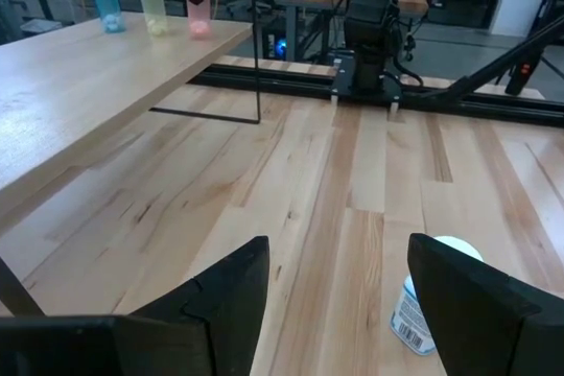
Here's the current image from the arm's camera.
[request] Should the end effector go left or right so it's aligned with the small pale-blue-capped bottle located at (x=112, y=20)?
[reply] Left.
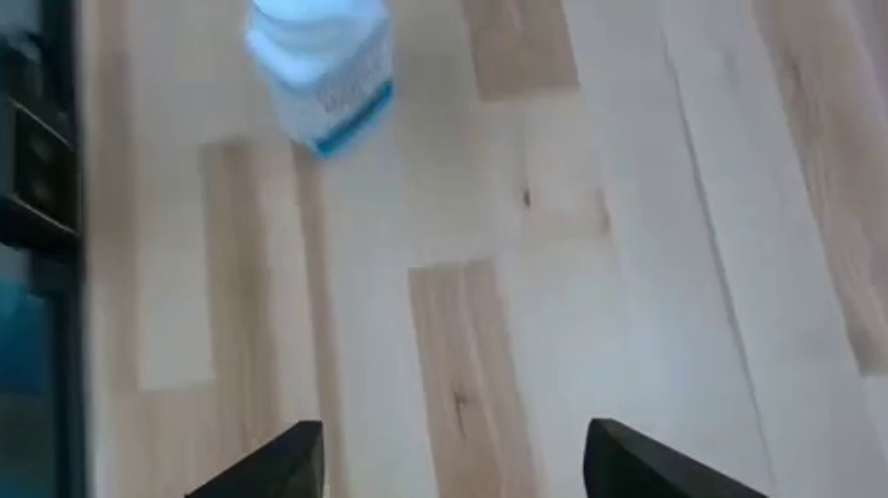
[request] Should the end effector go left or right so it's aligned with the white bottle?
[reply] Left.
